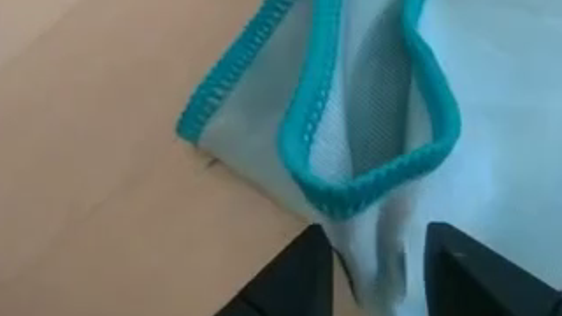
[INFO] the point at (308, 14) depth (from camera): 150 millimetres
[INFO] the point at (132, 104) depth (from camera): 149 millimetres
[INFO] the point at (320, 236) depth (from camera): 97 millimetres
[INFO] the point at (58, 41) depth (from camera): 153 millimetres
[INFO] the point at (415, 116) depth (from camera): 140 millimetres
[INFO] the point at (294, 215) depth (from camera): 141 millimetres
